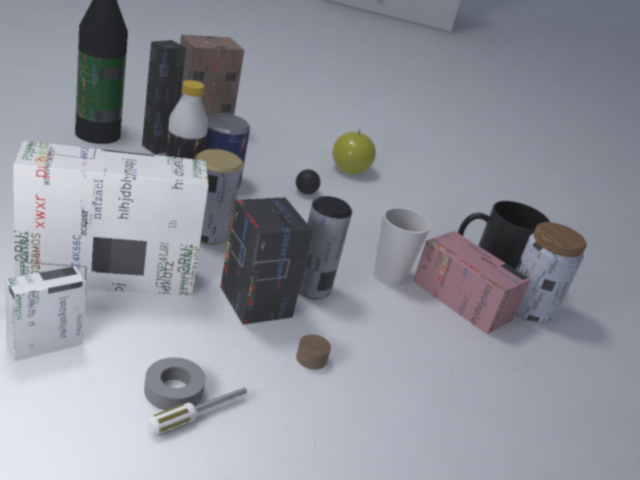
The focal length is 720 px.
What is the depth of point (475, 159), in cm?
152.1
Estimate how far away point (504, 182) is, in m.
1.447
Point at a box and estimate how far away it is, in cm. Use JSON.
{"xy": [162, 92], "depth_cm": 117.5}
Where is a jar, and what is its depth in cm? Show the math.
Pixel: (549, 270)
Endpoints: (523, 318), (566, 226)
Apparent size = √((566 − 523)² + (318 − 226)²) = 102 px
Physical size ≈ 14.3 cm
Distance from the camera = focal length × physical size ÷ apparent size = 720 × 14.3 ÷ 102 = 100.9 cm
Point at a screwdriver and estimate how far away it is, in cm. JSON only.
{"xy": [186, 413], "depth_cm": 72.1}
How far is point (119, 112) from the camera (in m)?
1.218
